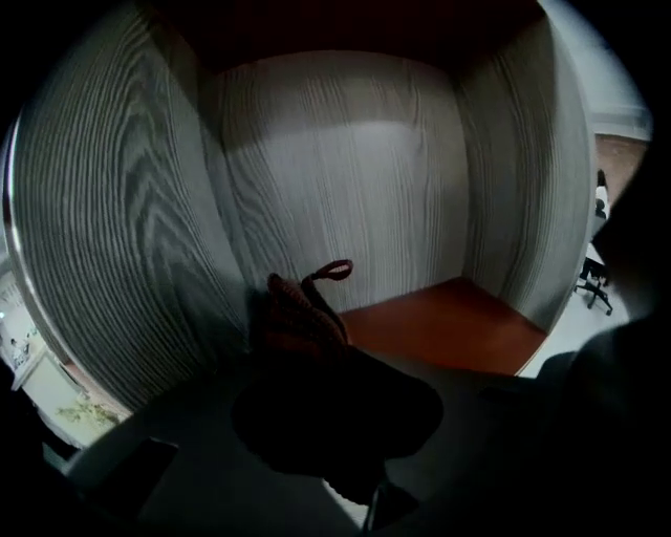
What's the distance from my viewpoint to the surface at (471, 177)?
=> Around 0.130 m.
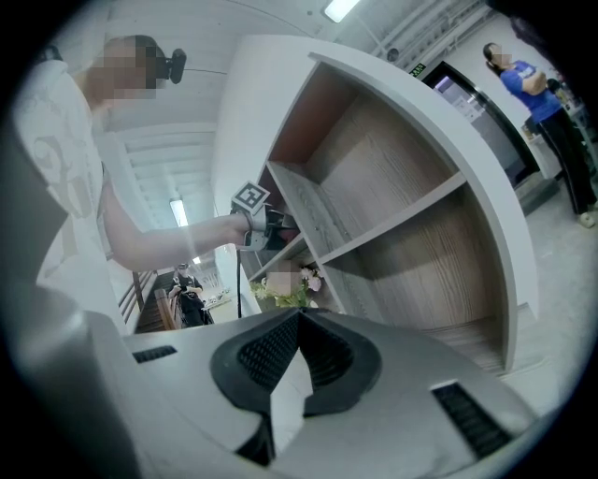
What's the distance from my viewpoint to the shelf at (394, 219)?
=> Around 0.150 m.
